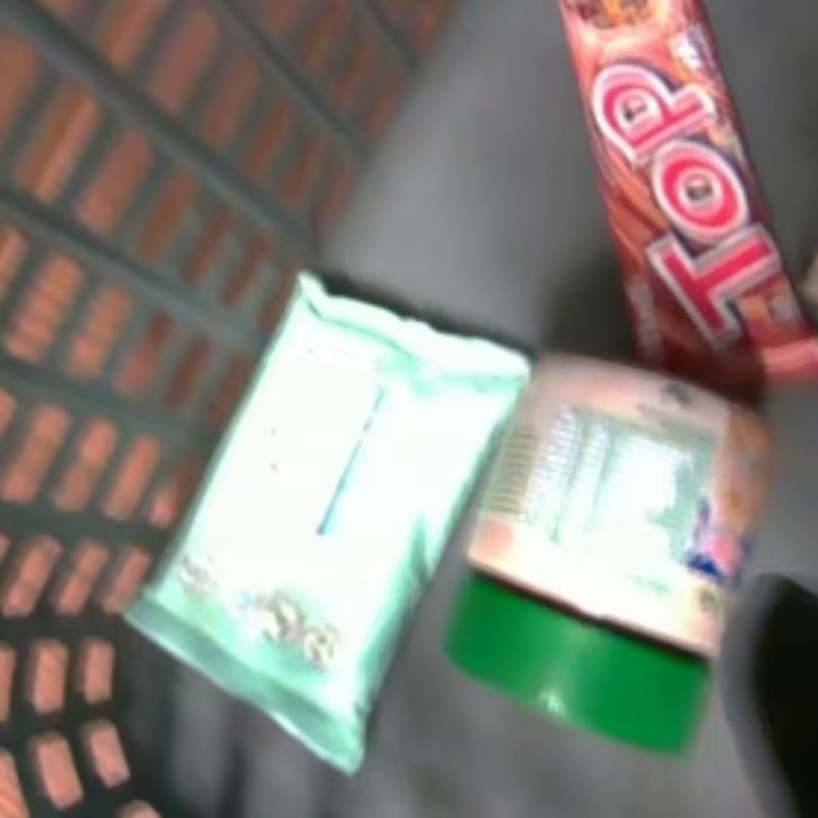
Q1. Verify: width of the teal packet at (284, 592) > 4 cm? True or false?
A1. true

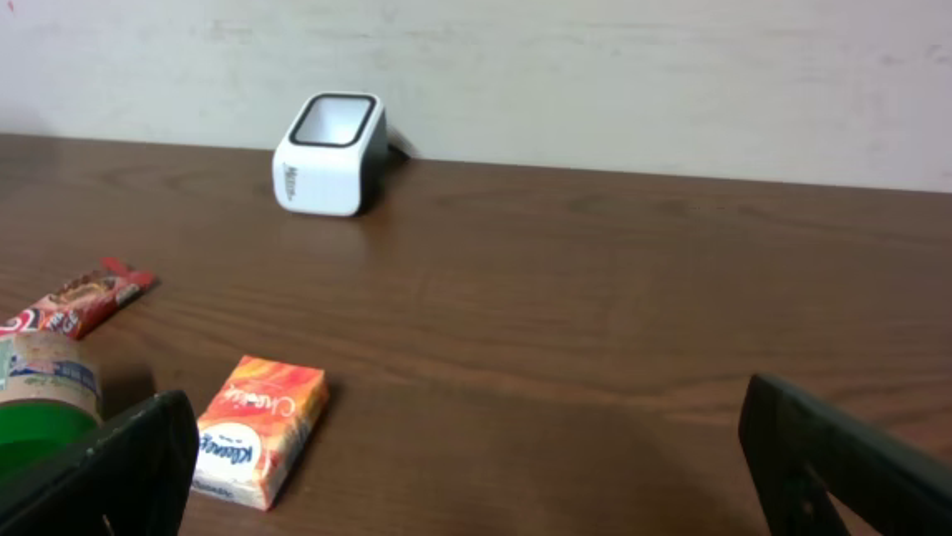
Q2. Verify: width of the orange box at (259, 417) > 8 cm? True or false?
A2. false

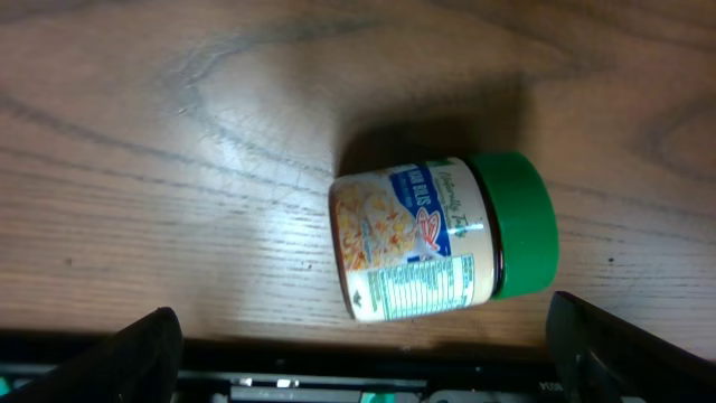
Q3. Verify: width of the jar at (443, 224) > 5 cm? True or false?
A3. true

